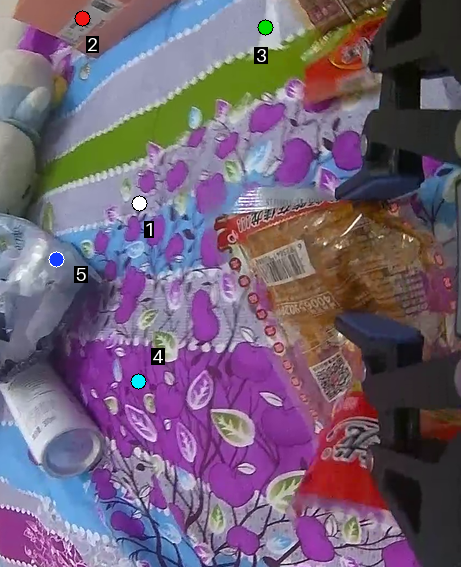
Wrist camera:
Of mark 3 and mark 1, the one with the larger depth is mark 1.
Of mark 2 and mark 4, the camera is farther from mark 2.
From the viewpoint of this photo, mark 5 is 10.4 inches away.
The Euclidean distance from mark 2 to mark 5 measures 10.1 inches.
